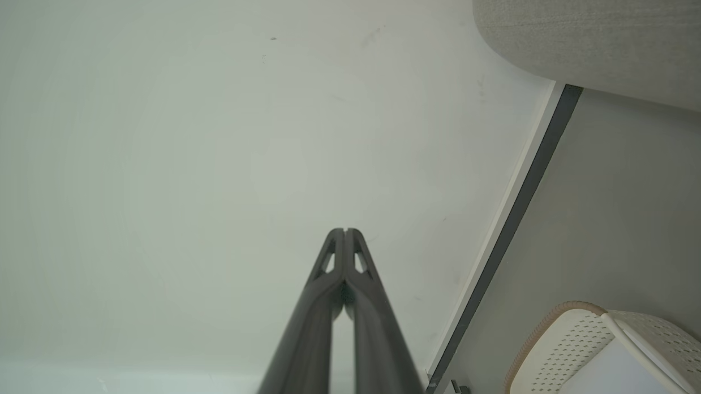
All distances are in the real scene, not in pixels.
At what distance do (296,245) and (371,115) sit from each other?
13.96 inches

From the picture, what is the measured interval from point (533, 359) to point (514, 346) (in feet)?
0.826

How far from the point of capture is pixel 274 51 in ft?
1.610

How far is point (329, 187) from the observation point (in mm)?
617

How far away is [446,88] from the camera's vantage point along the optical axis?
54.0 cm

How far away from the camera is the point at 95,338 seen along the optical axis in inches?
30.97

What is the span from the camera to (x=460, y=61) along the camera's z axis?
1.708 ft

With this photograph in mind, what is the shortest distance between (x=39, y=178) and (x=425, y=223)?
2.820 feet

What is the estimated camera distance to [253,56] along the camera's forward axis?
492 mm

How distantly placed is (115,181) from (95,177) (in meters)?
0.039

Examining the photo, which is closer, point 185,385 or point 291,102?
point 291,102

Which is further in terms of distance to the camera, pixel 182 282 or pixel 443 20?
pixel 182 282

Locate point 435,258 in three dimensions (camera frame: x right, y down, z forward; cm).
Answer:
(22.6, 16.6, 73.5)

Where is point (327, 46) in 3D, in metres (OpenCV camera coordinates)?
(-0.041, -0.260, 0.494)

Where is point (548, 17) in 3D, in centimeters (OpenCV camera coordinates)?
(16.8, -15.3, 23.8)

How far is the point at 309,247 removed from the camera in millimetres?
687

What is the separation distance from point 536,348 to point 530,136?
1.376 feet

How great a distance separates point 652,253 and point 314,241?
2.046ft

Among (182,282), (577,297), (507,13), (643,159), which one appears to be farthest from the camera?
(182,282)

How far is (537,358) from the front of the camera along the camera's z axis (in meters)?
0.450

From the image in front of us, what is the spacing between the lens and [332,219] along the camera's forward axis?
2.148ft

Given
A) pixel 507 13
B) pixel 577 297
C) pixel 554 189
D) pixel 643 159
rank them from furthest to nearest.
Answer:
1. pixel 554 189
2. pixel 577 297
3. pixel 643 159
4. pixel 507 13

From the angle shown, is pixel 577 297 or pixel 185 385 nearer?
pixel 577 297
